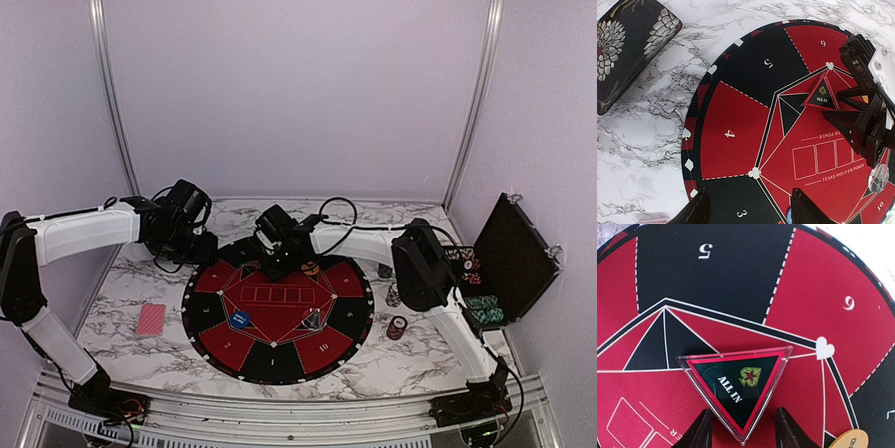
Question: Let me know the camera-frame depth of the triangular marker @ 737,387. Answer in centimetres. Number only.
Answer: 9.3

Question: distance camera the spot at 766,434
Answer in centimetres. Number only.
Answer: 9.4

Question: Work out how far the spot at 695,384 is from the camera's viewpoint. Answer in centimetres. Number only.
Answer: 9.5

